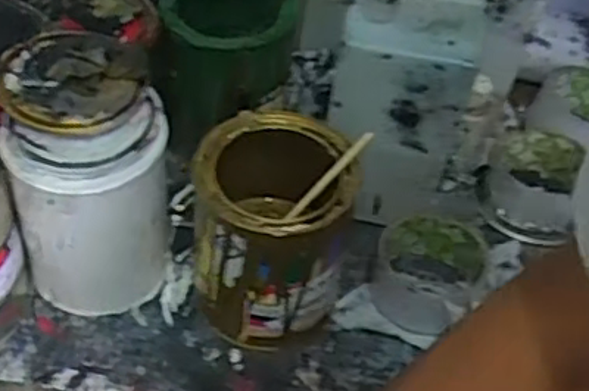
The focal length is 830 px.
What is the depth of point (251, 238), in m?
0.540
